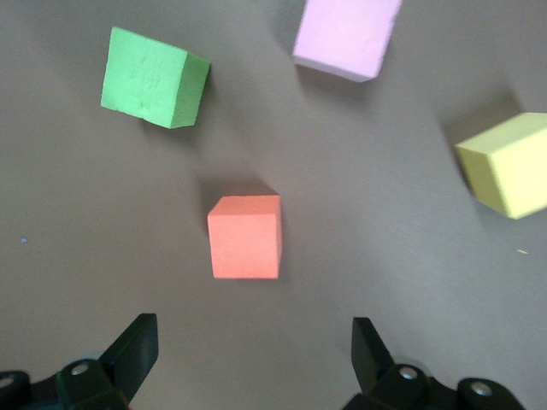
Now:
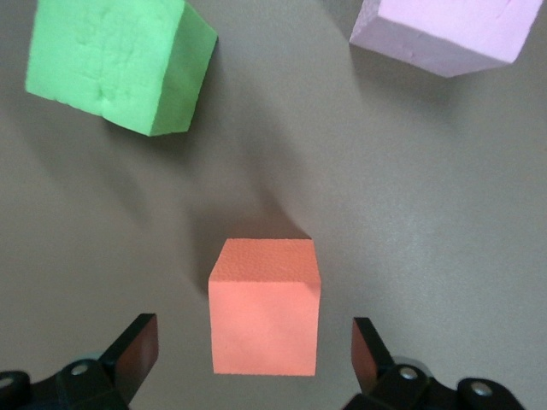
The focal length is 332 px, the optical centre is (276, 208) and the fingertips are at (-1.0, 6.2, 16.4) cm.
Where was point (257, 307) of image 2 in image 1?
[239, 231]
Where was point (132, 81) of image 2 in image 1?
[159, 97]
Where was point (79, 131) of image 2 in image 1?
[127, 128]
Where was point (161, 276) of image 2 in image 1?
[179, 224]
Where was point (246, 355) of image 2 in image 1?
[234, 265]
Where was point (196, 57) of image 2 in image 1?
[196, 79]
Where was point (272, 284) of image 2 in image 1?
[246, 216]
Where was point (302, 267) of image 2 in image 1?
[268, 208]
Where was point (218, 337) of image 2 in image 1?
[216, 253]
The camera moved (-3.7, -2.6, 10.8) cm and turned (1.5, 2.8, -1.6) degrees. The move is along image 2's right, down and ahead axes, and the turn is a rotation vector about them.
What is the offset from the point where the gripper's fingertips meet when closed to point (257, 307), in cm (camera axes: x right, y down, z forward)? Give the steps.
Match in image 1: (239, 231)
Lens distortion: small
Without the rotation = (239, 231) rotated by (-1.5, -2.8, 1.6) degrees = (222, 239)
Shift in y = 239 - 307 = -68 px
Pixels from centre = 239 - 208 = 31 px
Depth = (focal length * move down - pixels from centre * move ahead) / shift = (332 * (-2.6) - 31 * 10.8) / (-68) = (-863.2 - 334.8) / (-68) = -1198 / (-68) = 17.6 cm
Right of the camera = (x - centre x) * depth / focal length = (257 - 276) * 17.6 / 332 = -1.0 cm
Down from the camera = (y - centre y) * depth / focal length = (307 - 208) * 17.6 / 332 = 5.2 cm
Offset = (right, down, depth) - fingertips = (-1.0, 5.2, 17.6) - (-1.0, 6.2, 16.4) = (0.0, -1.0, 1.2) cm
Between the fingers? maybe
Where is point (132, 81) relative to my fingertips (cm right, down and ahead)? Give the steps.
Match in image 1: (159, 97)
Lens distortion: small
Without the rotation = (159, 97) rotated by (-1.5, -2.8, 1.6) degrees = (145, 101)
Shift in y = 101 - 81 = 20 px
Pixels from centre = 101 - 208 = -107 px
Depth = (focal length * move down - pixels from centre * move ahead) / shift = (332 * (-2.6) - (-107) * 10.8) / 20 = (-863.2 - (-1155.6)) / 20 = 292.4 / 20 = 14.6 cm
Right of the camera = (x - centre x) * depth / focal length = (132 - 276) * 14.6 / 332 = -6.3 cm
Down from the camera = (y - centre y) * depth / focal length = (81 - 208) * 14.6 / 332 = -5.6 cm
Offset = (right, down, depth) - fingertips = (-6.3, -5.6, 14.6) - (-1.0, 6.2, 16.4) = (-5.3, -11.8, -1.8) cm
Between the fingers? no
